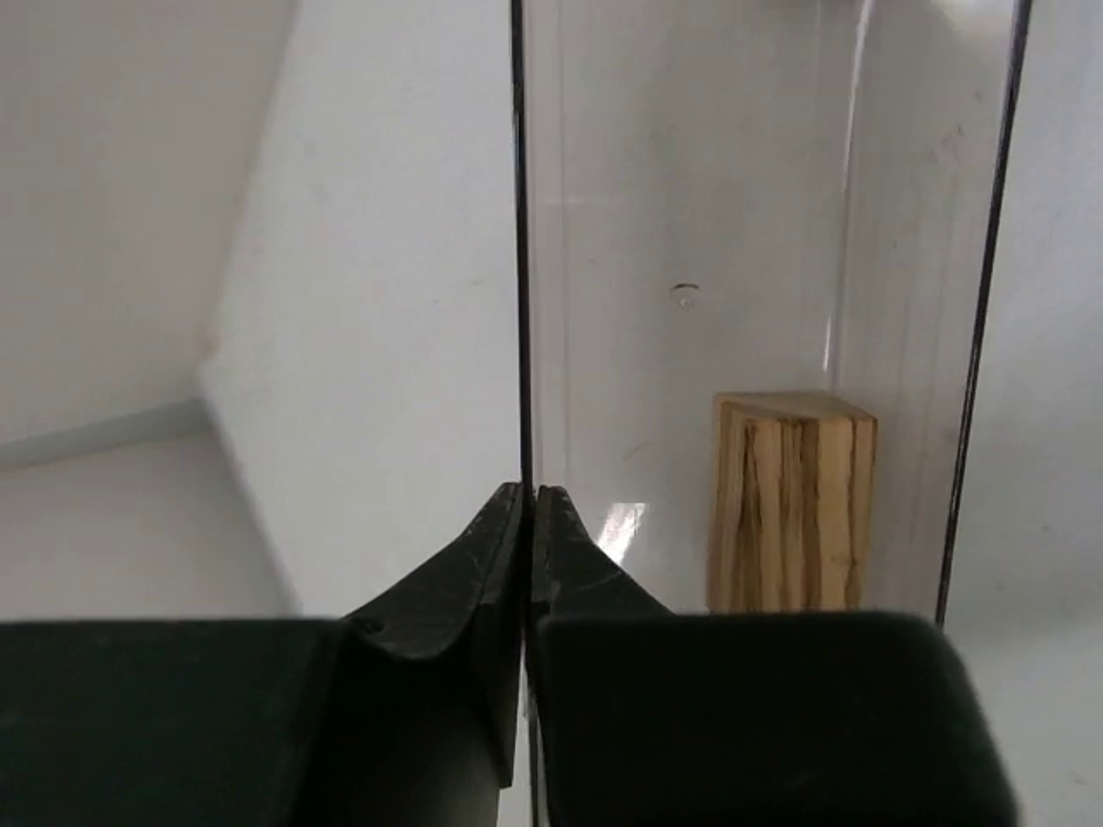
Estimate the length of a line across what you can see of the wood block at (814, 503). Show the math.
Physical span ≈ 3.4 cm
Edges: (714, 500), (869, 505)
Span in pixels = sqrt((869 - 714)^2 + (505 - 500)^2) = 155 px
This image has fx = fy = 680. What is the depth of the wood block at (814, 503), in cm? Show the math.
Depth = focal length * physical span / span in pixels = 680 * 3.4 / 155 = 14.9 cm
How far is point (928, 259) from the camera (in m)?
0.153
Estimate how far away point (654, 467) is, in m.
0.227
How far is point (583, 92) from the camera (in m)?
0.211
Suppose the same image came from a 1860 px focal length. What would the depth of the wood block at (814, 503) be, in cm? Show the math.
Depth = focal length * physical span / span in pixels = 1860 * 3.4 / 155 = 40.8 cm
